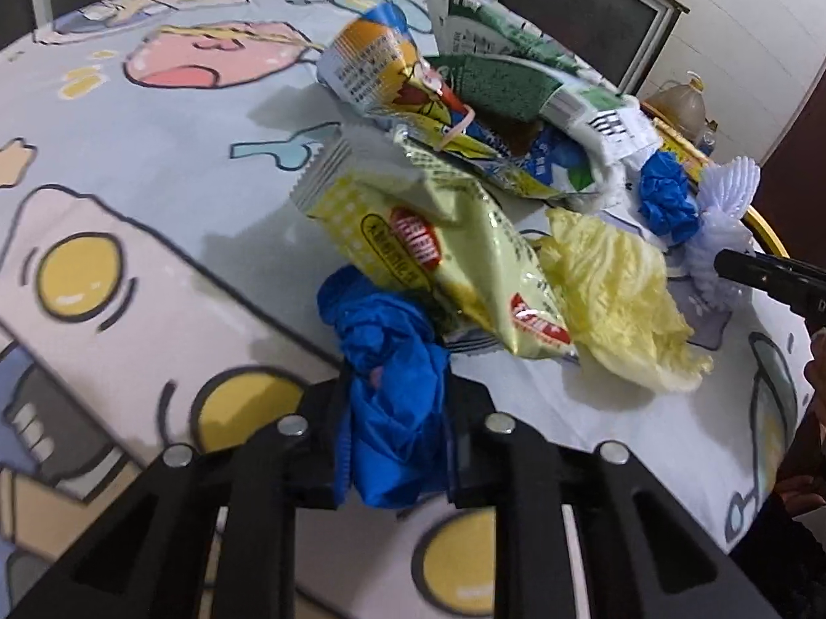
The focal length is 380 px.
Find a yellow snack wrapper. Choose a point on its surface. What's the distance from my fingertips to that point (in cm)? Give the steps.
Where the fingertips would meet: pixel (392, 359), depth: about 13.1 cm
Yellow snack wrapper: pixel (418, 223), depth: about 10.2 cm
Forward = object depth - fingertip depth = 10.2 - 13.1 = -2.9 cm
Right of the fingertips: about 0.7 cm
Down from the fingertips: about -4.5 cm
Straight-line distance = sqrt(forward^2 + right^2 + down^2) = sqrt((-2.9)^2 + 0.7^2 + (-4.5)^2) = 5.4 cm
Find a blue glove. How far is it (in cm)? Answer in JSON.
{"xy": [394, 429], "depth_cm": 8.6}
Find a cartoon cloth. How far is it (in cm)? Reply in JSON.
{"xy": [110, 279], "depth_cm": 12.5}
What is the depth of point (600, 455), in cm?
6.2
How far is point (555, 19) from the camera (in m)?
1.05
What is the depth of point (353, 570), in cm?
8.8
